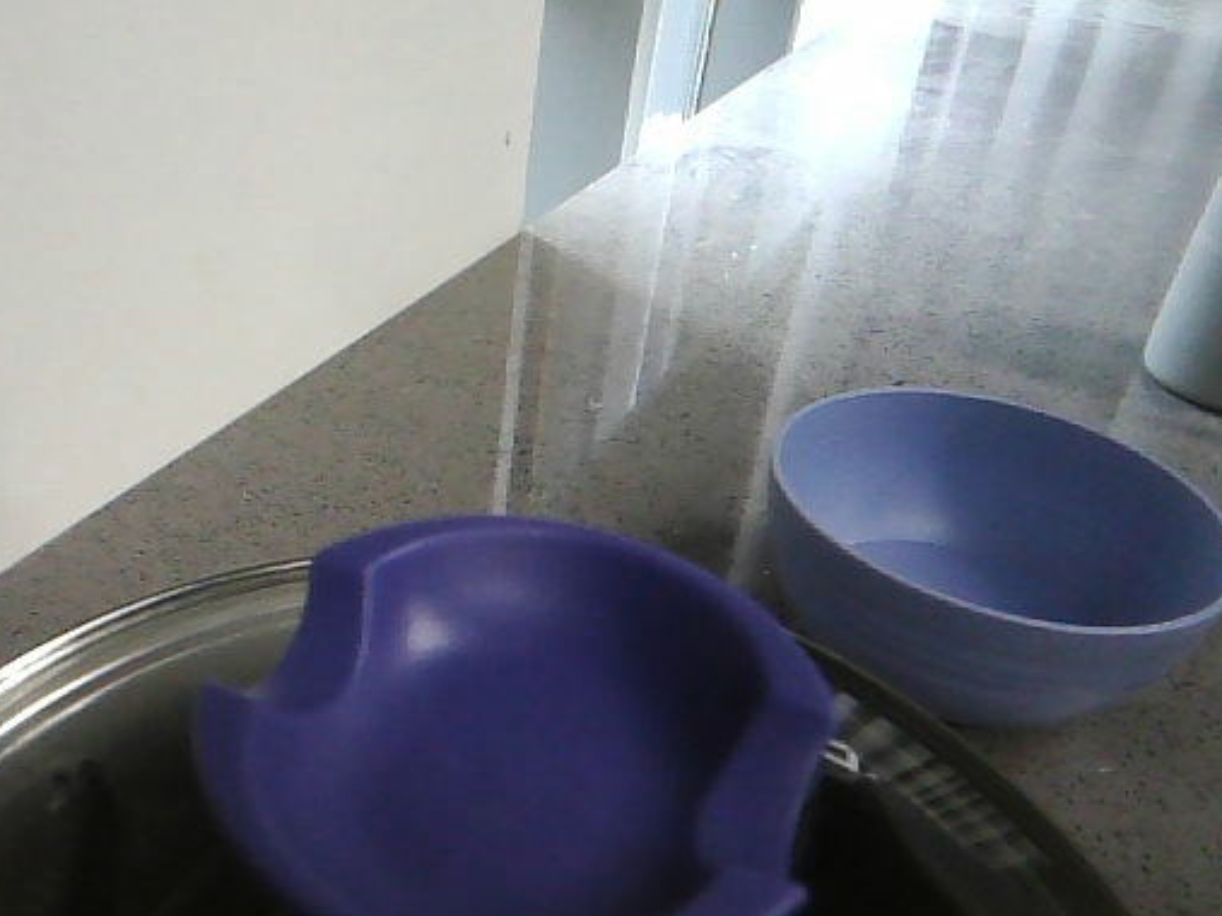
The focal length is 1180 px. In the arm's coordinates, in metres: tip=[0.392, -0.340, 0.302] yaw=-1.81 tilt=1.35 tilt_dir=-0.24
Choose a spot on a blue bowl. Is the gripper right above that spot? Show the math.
Blue bowl: pixel (1011, 565)
Where the gripper would land: (464, 849)
Gap right in the picture ≈ 0.215 m
Gap up in the picture ≈ 0.289 m
Picture right, in the arm's axes = (cos(yaw), sin(yaw)) = (cos(-1.81), sin(-1.81)) = (-0.237, -0.972)
Picture up, in the arm's axes = (-sin(yaw), cos(yaw)) = (0.972, -0.237)
Move = gap right · picture right + gap up · picture up = 0.215 · (-0.237, -0.972) + 0.289 · (0.972, -0.237) = (0.230, -0.277) m
Target = tip + move = (0.392, -0.340) + (0.230, -0.277) = (0.622, -0.617) m
Distance to move = √(0.230² + (-0.277)²) = 0.360 m
Lined up (within 0.02 m)? 0.360 ≥ 0.02, so no
